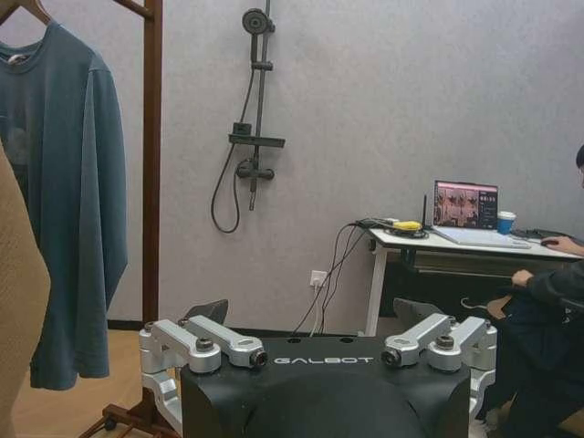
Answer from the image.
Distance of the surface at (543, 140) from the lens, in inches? 75.5 inches.
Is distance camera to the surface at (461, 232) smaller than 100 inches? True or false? True.
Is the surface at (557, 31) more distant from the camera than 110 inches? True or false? False.
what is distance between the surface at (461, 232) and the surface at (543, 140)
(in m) 0.762 meters.
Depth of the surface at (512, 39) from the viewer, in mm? 1819 millimeters.
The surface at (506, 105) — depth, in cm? 187.7 centimeters.
